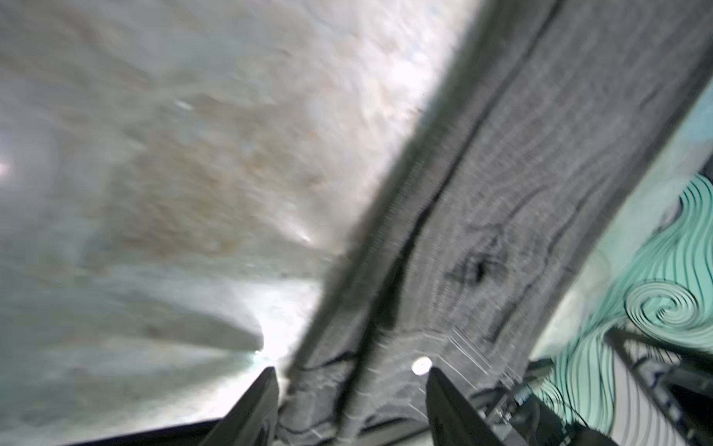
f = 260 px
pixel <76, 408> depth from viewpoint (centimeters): 6.7
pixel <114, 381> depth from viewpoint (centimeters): 6.9
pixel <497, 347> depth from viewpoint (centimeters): 19.1
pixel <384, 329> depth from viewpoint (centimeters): 11.5
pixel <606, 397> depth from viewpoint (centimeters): 58.1
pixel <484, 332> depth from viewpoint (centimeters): 16.6
